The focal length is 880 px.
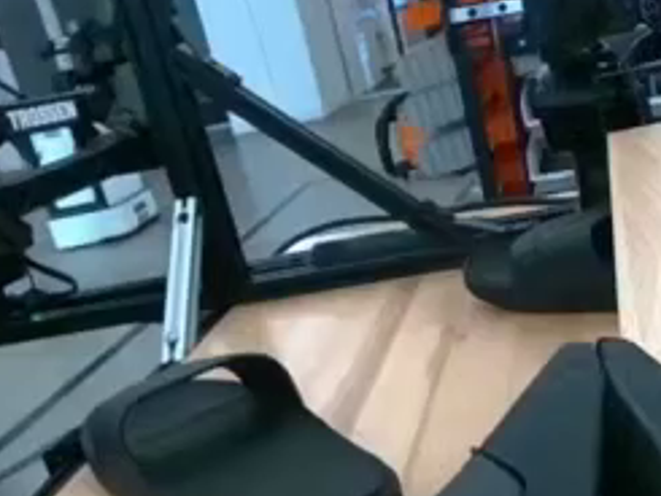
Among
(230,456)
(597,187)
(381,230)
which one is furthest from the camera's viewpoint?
(381,230)

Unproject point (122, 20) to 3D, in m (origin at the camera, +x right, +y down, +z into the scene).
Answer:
(-0.167, -0.190, 0.766)

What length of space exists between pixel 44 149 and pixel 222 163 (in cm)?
23.4

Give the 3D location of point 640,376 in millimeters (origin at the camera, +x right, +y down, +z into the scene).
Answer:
(32, 14, 87)

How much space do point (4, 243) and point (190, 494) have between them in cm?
49.5

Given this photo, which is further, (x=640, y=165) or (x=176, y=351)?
(x=176, y=351)

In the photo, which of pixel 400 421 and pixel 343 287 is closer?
pixel 400 421

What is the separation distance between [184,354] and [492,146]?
6.142 ft

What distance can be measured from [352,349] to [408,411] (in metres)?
0.122

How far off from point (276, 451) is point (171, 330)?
0.280 metres

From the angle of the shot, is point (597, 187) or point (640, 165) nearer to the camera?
point (640, 165)

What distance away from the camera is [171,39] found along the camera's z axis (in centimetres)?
76.6

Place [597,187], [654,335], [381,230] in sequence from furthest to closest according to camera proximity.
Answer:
[381,230], [597,187], [654,335]

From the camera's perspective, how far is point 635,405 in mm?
80

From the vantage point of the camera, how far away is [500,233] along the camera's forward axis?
74.1cm

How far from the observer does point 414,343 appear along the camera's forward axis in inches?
25.07

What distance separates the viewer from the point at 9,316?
0.897 m

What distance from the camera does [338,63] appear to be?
476.8 cm

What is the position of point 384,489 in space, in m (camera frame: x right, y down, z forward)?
(0.027, 0.115, 0.421)

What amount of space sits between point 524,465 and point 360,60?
4.772 metres

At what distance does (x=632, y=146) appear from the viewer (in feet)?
1.370

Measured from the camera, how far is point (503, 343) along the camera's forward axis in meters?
0.594

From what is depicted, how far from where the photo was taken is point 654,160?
1.255ft
